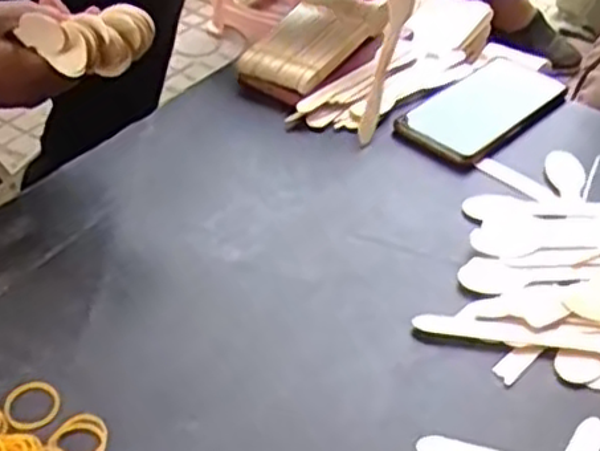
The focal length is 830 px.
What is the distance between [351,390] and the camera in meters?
0.476

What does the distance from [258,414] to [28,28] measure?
298mm

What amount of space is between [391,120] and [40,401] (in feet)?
1.186

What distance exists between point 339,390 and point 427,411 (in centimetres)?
5.1

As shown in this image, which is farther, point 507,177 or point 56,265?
point 507,177

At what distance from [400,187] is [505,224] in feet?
0.285

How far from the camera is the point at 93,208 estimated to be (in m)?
0.594

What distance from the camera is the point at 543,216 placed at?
1.955 feet

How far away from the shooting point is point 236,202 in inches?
23.92

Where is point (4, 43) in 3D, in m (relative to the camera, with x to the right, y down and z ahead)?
(-0.195, -0.120, 0.551)

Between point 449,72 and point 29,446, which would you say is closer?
point 29,446

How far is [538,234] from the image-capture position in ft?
1.899

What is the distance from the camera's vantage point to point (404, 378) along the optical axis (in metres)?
0.487

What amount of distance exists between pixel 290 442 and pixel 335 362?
0.200 ft

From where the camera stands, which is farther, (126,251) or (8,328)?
(126,251)

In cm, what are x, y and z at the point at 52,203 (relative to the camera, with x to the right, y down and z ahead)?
(-17.6, -1.6, 59.3)

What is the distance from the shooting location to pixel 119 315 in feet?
1.694

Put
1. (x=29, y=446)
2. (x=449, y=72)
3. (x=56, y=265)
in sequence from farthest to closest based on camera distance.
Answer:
(x=449, y=72) → (x=56, y=265) → (x=29, y=446)

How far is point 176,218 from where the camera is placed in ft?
1.948

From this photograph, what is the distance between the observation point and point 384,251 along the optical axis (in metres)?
0.566

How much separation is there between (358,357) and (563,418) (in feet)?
0.399

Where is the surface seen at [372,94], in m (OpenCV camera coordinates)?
(0.059, -0.106, 0.674)

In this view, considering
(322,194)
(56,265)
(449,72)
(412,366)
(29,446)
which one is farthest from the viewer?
(449,72)
